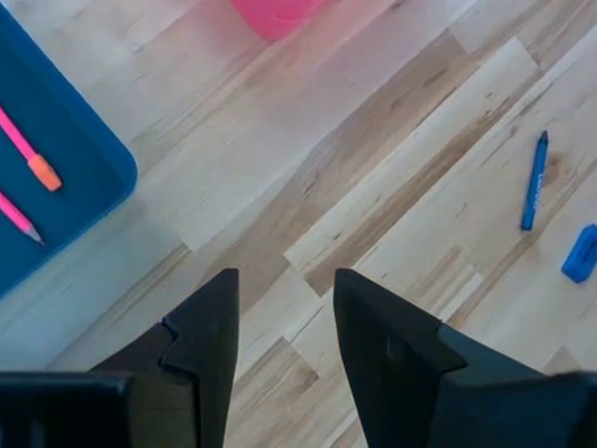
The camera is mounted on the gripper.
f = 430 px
If the gripper was sweeping rightward in the camera view to line up with the blue crayon and stopped now, which describes its error, stopped short or overshot?
=> Stopped short
If the blue crayon were nudged toward the picture's centre line, which way would it travel, right or left?
=> Left
